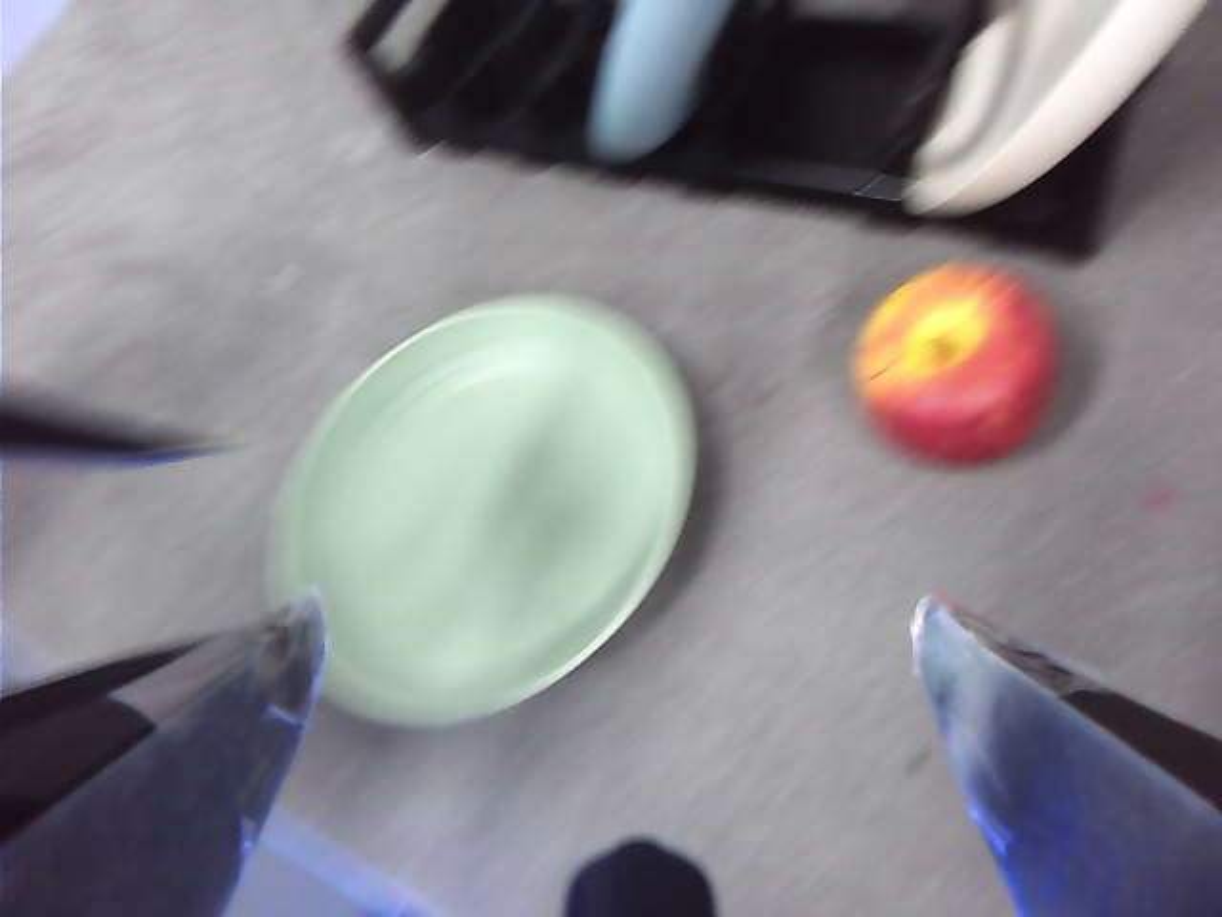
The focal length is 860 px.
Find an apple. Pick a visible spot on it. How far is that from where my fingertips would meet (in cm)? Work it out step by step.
Where the fingertips would meet: at (625, 621), depth: about 13.4 cm
Apple: at (955, 363), depth: about 31.1 cm
Forward = object depth - fingertip depth = 31.1 - 13.4 = 17.7 cm
Right of the fingertips: about 11.9 cm
Down from the fingertips: about -5.9 cm
Straight-line distance = sqrt(forward^2 + right^2 + down^2) = sqrt(17.7^2 + 11.9^2 + (-5.9)^2) = 22.1 cm
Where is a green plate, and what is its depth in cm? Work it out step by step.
Position in the image: (485, 503)
Edge pixels: (322, 591), (692, 405)
Apparent size = sqrt((692 - 322)^2 + (591 - 405)^2) = 414 px
Physical size: about 20.3 cm
Depth = focal length * physical size / apparent size = 860 * 20.3 / 414 = 42.2 cm
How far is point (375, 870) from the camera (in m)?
0.357
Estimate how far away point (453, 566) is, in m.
0.409
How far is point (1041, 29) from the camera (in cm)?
35.7
